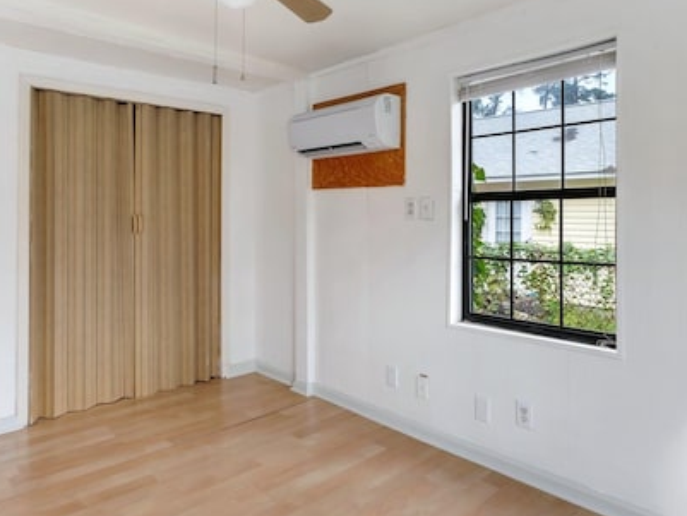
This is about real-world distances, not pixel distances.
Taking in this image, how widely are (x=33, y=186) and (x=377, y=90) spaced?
2284 mm

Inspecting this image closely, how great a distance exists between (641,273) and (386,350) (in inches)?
62.6

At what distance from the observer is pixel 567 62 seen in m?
2.39

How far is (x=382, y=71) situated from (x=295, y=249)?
145cm

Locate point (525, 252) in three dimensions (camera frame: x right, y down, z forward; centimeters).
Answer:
(96, -3, 271)

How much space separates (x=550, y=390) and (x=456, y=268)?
0.80m

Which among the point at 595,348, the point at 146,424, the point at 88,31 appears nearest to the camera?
the point at 595,348

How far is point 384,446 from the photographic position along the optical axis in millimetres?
3036

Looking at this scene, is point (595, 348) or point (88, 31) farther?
point (88, 31)

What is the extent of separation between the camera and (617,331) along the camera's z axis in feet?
7.42

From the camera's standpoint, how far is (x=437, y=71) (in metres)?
2.91

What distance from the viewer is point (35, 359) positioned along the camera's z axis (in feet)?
11.1

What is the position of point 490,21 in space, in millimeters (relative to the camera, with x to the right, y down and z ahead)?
(776, -1247, 2627)

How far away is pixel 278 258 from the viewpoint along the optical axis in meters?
4.15

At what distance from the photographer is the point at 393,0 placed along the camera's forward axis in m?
2.50

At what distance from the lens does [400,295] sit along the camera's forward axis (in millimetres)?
3198

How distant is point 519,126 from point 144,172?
101 inches

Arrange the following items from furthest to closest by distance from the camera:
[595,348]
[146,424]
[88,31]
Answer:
[146,424] → [88,31] → [595,348]

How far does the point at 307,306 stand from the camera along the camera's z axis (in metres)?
3.81

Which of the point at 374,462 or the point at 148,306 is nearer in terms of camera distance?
the point at 374,462

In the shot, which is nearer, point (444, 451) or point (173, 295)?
point (444, 451)

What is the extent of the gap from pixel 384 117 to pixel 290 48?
790mm

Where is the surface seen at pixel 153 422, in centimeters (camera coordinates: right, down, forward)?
(-120, 103, 335)
